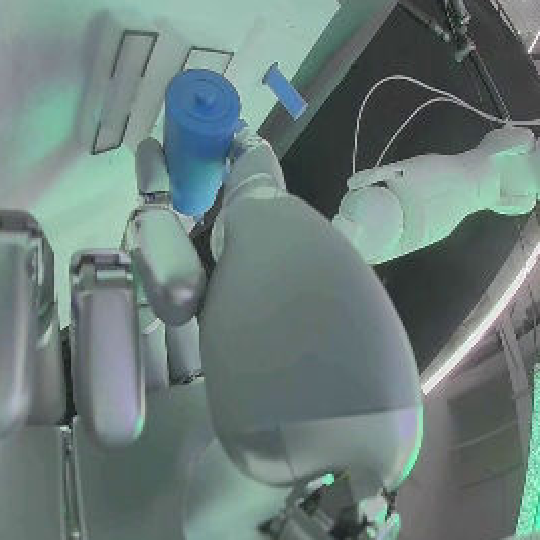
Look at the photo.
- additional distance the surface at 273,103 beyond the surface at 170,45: 9 inches
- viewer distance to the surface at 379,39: 22 inches
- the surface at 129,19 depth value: 3 inches
